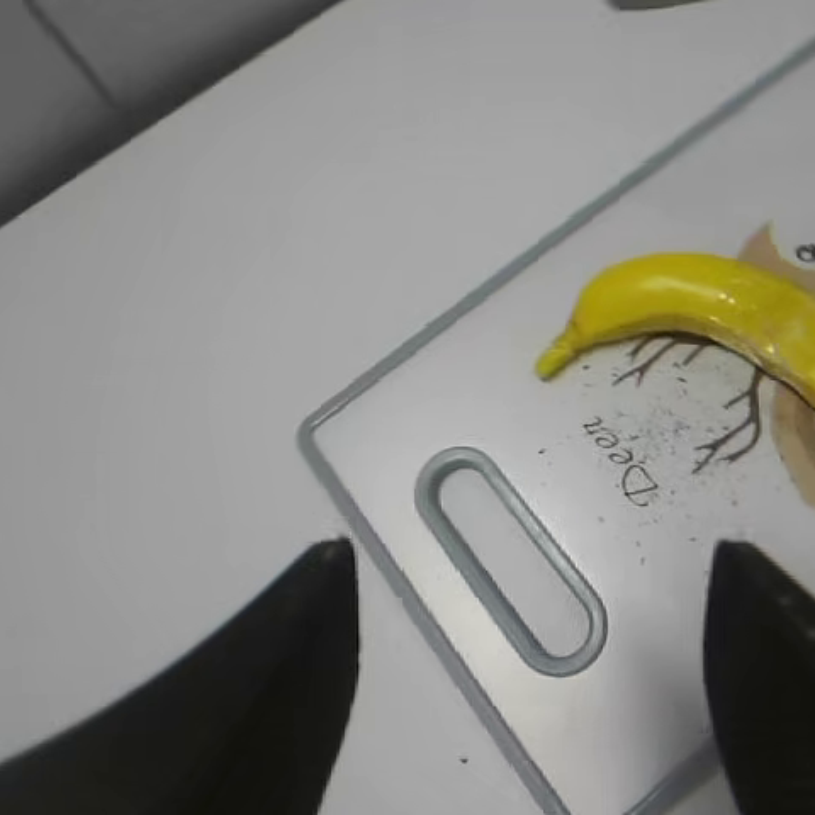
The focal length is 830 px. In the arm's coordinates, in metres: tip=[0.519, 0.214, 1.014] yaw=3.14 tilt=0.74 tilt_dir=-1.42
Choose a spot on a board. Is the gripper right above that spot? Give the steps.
Board: pixel (479, 427)
Where the gripper would land: (603, 674)
Offset right in the picture ≈ -0.054 m
Offset up in the picture ≈ 0.106 m
Picture right, in the arm's axes = (cos(yaw), sin(yaw)) = (cos(3.14), sin(3.14)) = (-1.000, 0.002)
Picture up, in the arm's axes = (-sin(yaw), cos(yaw)) = (-0.002, -1.000)
Move = offset right * picture right + offset up * picture up = -0.054 * (-1.000, 0.002) + 0.106 * (-0.002, -1.000) = (0.054, -0.106) m
New position = tip + move = (0.519, 0.214) + (0.054, -0.106) = (0.573, 0.108) m
Distance to move = sqrt(0.054^2 + (-0.106)^2) = 0.119 m
Lined up (within 0.02 m)? 0.119 >= 0.02, so no
